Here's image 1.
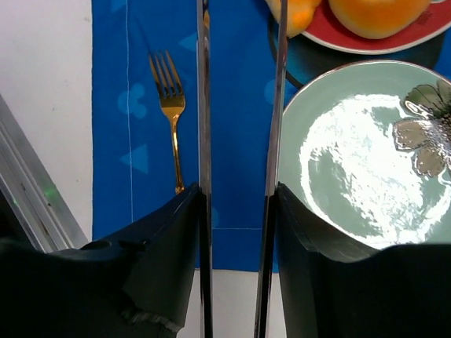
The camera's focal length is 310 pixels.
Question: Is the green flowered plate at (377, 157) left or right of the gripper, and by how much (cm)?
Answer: 12.2 cm to the right

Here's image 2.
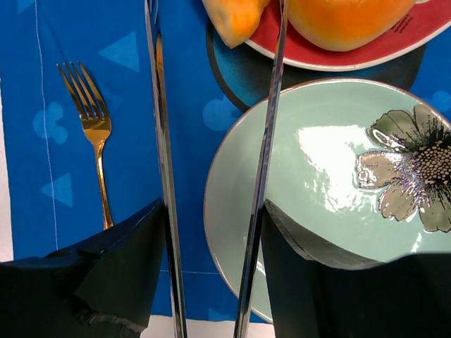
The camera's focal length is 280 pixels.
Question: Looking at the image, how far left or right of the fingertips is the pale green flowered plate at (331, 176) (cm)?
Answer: 8.8 cm to the right

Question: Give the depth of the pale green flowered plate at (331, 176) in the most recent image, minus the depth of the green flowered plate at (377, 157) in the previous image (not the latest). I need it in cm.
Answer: -7.2 cm

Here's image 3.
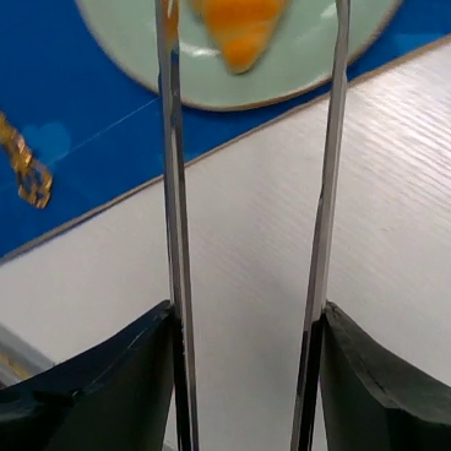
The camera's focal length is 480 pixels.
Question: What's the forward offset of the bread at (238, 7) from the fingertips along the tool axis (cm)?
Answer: 17.4 cm

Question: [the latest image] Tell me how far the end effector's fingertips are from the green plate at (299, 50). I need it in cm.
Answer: 17.8 cm

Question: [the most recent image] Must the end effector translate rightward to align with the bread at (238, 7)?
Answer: no

